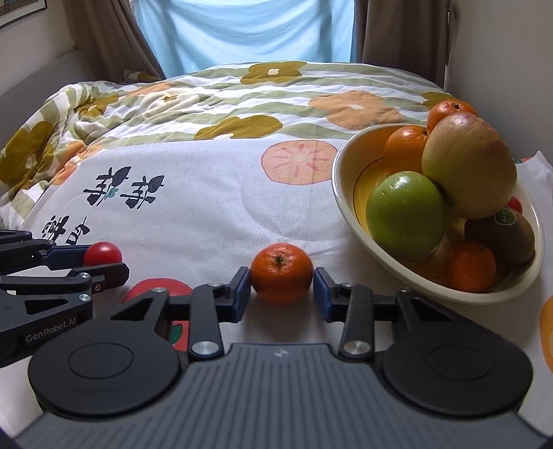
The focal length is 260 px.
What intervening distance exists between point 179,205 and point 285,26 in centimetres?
141.9

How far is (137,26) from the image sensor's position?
1.08 metres

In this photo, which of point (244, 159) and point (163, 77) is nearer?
point (244, 159)

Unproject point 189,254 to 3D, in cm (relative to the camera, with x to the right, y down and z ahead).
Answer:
(-7.0, 3.2, 19.0)

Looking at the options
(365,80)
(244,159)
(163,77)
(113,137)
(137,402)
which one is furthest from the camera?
(163,77)

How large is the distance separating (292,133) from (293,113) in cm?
14.2

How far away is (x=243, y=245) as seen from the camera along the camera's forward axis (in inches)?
7.58

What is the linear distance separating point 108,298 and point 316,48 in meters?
1.54

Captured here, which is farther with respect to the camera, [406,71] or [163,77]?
[163,77]

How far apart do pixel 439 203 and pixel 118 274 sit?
22.1 cm

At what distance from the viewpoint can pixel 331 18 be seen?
112.2 centimetres

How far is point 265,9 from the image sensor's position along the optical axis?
43.46 inches

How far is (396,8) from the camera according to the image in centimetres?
87.6

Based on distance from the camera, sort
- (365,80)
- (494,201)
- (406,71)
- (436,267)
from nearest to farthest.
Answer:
(494,201) < (436,267) < (365,80) < (406,71)

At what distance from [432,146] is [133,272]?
238 mm

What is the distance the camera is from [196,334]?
0.06 m

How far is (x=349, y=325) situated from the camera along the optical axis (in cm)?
6.9

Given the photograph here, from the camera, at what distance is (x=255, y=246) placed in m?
0.19

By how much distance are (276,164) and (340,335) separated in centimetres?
17.4

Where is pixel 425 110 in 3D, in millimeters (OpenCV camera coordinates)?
(492, -346, 719)

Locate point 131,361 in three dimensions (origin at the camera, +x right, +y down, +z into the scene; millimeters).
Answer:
(-35, 35, 46)

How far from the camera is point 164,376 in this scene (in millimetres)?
43

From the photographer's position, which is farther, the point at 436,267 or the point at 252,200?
the point at 252,200
